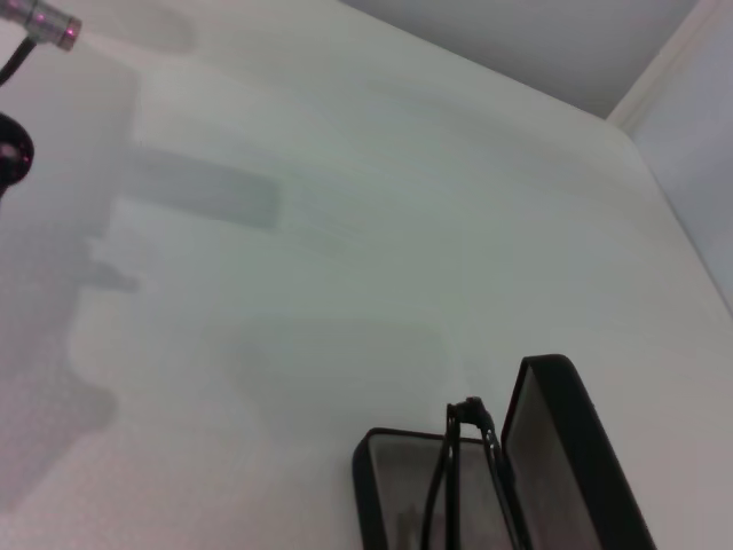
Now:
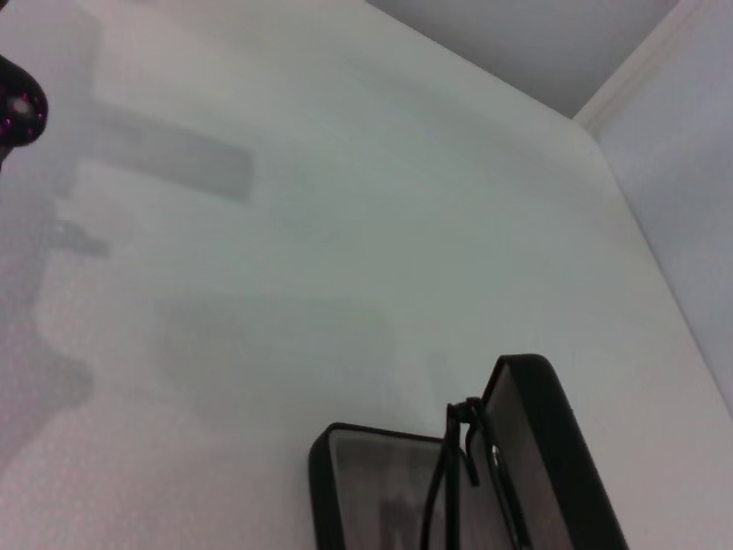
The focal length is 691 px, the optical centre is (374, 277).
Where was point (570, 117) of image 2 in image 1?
[604, 117]
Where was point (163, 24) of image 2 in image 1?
[186, 62]
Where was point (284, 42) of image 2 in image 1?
[305, 69]
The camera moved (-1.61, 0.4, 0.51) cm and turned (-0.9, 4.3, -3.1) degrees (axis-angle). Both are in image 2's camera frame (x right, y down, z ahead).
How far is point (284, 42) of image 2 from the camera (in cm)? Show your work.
Same point in image 1: (305, 69)
Lens distortion: small
Without the rotation = (305, 69) rotated by (0.9, -4.3, 3.1) degrees = (264, 50)
Disparity in x = 264 − 284 = -20 px
Pixels from centre = 264 − 374 = -110 px
Depth = (focal length × move right − pixels from centre × move ahead) / disparity = (691 × (-1.61) − (-110) × 0.51) / (-20) = (-1112.51 − (-56.1)) / (-20) = -1056.41 / (-20) = 52.8 cm
